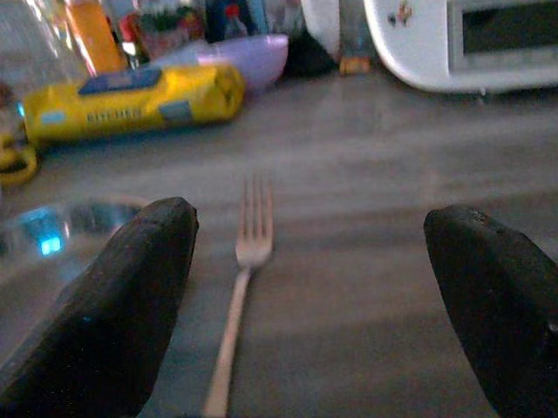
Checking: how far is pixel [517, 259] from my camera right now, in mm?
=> I'd say 69 mm.
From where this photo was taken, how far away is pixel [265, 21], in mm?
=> About 598 mm.
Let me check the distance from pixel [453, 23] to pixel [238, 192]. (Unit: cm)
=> Roughly 28.7 cm.
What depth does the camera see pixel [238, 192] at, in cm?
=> Looks like 27.6 cm.
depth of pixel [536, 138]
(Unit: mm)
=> About 285 mm.
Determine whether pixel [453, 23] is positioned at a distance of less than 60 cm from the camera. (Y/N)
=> Y
